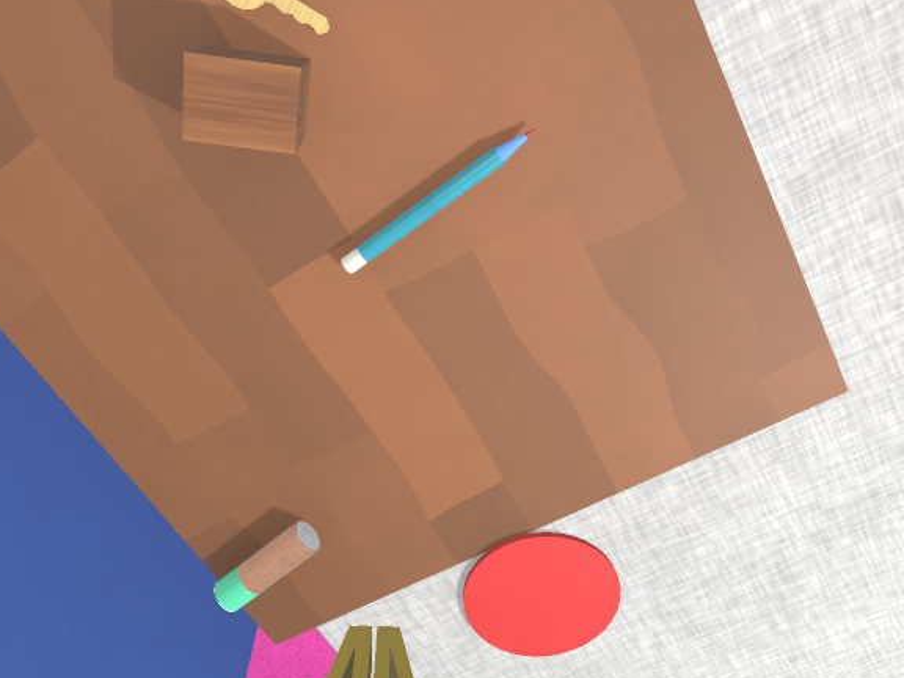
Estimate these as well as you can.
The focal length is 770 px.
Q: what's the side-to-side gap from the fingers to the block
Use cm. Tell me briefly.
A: 6.8 centimeters left.
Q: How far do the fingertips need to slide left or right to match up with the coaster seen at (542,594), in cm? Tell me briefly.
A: It's 8.5 centimeters right.
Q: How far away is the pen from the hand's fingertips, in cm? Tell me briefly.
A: I'd put it at 27.7 centimeters.
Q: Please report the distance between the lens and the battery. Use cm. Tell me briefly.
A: Estimated at 45.2 centimeters.
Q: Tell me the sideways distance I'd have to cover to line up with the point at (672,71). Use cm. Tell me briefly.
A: Estimate: 12.3 centimeters right.
